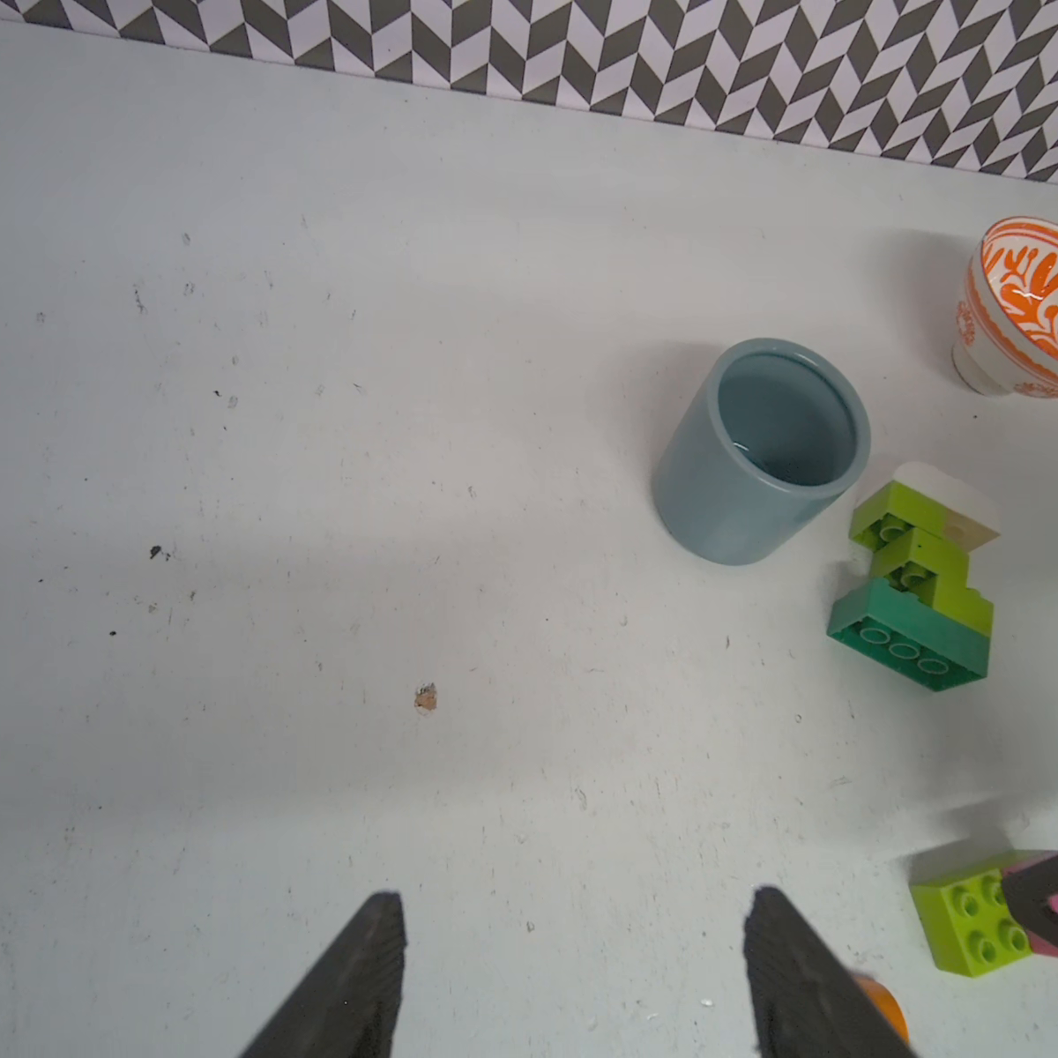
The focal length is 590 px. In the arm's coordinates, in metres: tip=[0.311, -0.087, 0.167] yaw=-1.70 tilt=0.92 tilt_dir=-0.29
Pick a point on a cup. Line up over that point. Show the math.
Cup: at (773, 428)
Spot straight below the gripper: (468, 879)
Error right in the image ≈ 0.138 m
Error up in the image ≈ 0.189 m
Image right, in the arm's axes = (cos(yaw), sin(yaw)) = (cos(-1.70), sin(-1.70)) = (-0.129, -0.992)
Image up, in the arm's axes = (-sin(yaw), cos(yaw)) = (0.992, -0.129)
Move = error right × image right + error up × image up = 0.138 × (-0.129, -0.992) + 0.189 × (0.992, -0.129) = (0.170, -0.161) m
Goal = tip + move = (0.311, -0.087) + (0.170, -0.161) = (0.481, -0.248) m
Length of the move = √(0.170² + (-0.161)²) = 0.234 m
Lined up before the move (within 0.02 m)? 0.234 ≥ 0.02, so no
